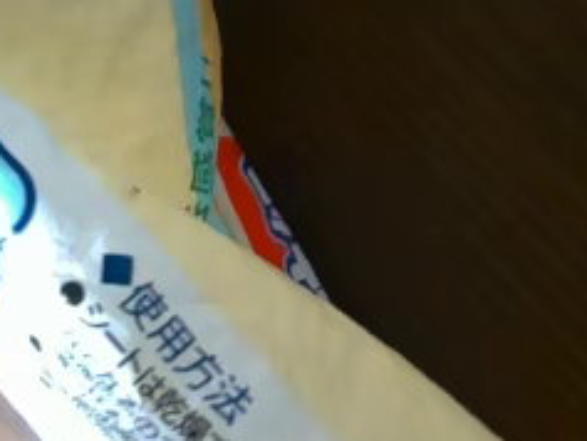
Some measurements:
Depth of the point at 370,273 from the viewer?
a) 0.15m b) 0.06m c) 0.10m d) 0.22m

a)

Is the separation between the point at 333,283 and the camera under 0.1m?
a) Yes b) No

b)

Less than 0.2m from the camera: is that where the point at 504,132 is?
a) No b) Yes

b)

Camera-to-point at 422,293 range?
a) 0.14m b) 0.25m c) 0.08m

a)

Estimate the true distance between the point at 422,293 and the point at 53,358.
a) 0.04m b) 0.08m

b)

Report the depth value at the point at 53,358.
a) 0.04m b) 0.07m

b)

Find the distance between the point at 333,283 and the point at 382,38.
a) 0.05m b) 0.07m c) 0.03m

a)

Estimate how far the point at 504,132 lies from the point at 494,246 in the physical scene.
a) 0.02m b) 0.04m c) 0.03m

a)

